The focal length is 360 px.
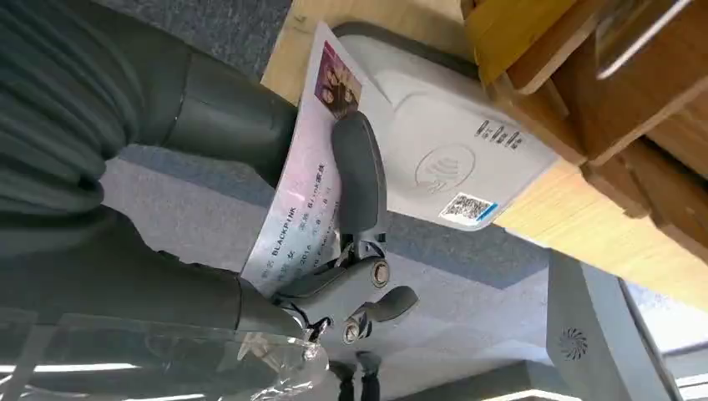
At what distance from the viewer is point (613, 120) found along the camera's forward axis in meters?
0.102

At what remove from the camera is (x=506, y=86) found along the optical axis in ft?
0.348

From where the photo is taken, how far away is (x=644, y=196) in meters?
0.111

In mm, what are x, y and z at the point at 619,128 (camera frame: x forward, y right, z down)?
(100, 74, -21)

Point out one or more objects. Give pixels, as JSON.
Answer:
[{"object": "white card reader", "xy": [451, 158]}]

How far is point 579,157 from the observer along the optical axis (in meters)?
0.107

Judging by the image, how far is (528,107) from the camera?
105 millimetres

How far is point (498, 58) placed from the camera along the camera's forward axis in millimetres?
110

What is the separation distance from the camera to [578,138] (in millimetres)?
111

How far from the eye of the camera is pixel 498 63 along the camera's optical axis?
0.110m

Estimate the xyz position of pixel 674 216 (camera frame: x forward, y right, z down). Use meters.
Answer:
(0.110, 0.098, 0.004)
